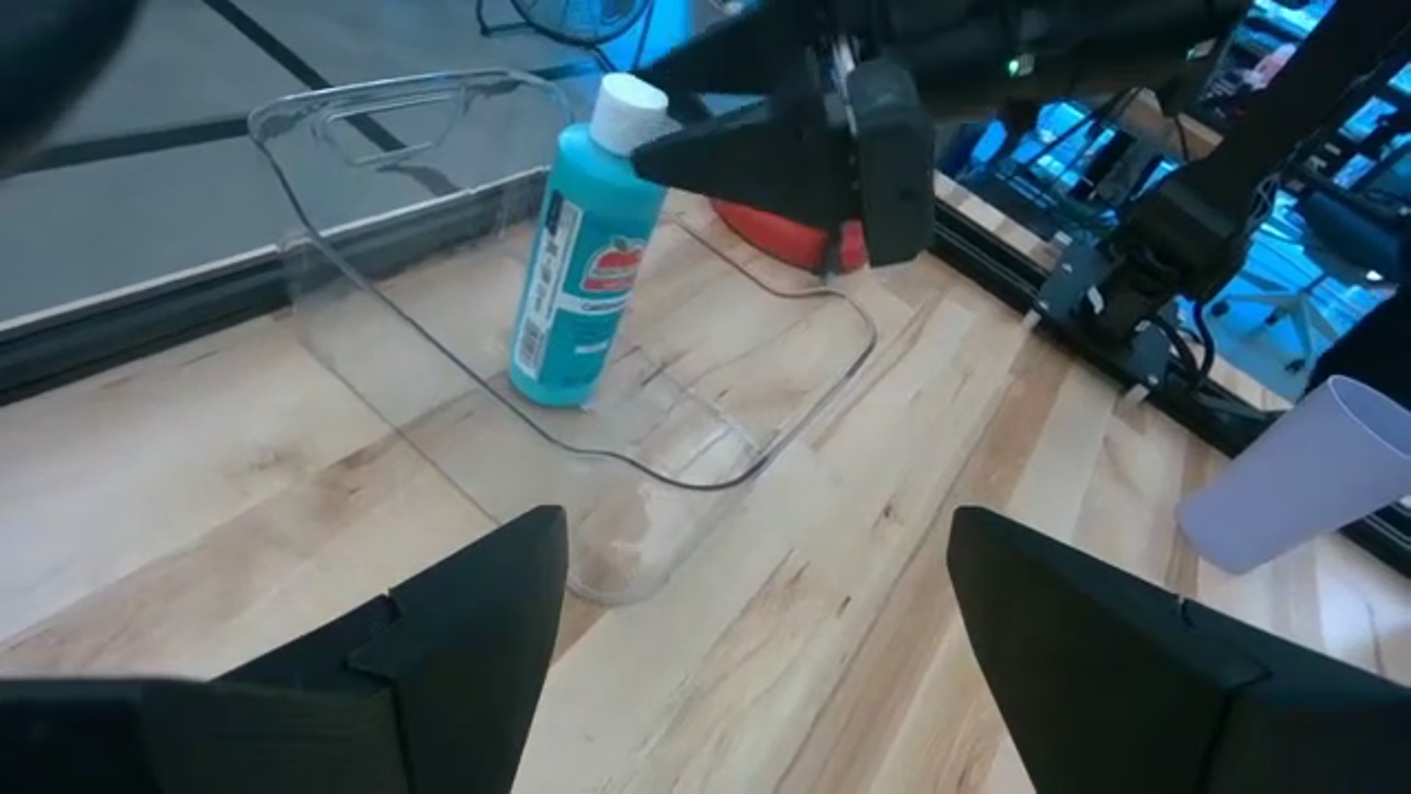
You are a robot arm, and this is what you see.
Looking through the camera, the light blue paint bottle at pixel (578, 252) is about 308 millimeters away.
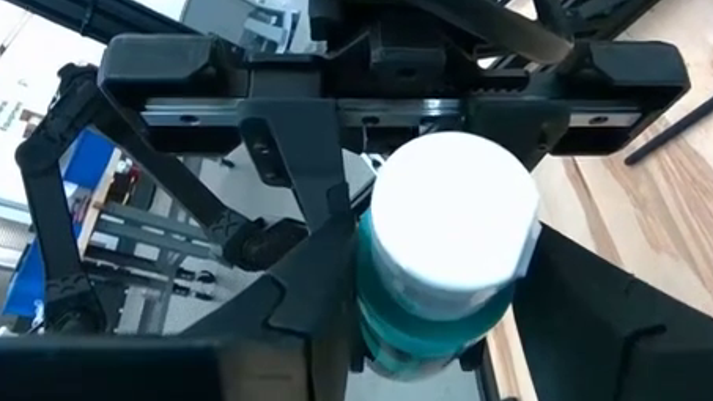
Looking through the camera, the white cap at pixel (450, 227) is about 80 millimeters away.
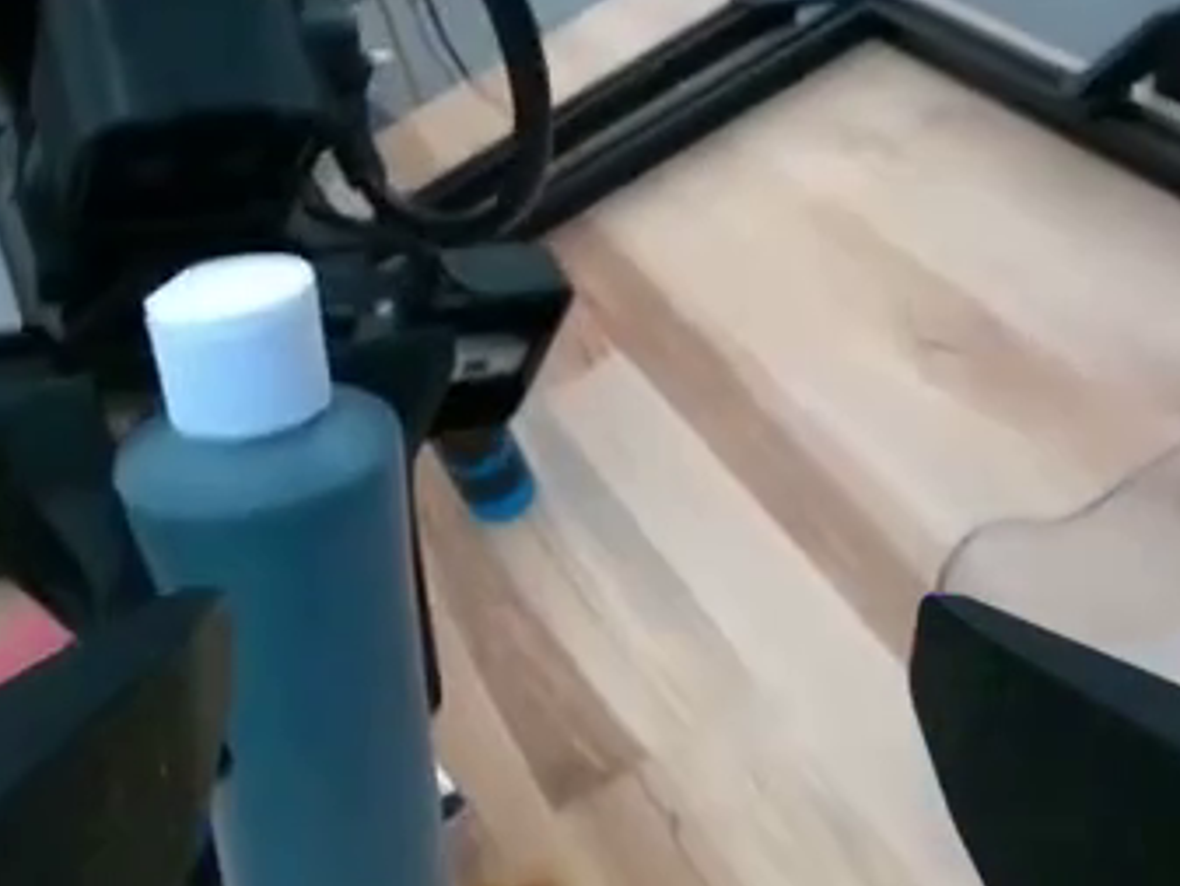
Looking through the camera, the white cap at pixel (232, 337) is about 171 millimeters away.
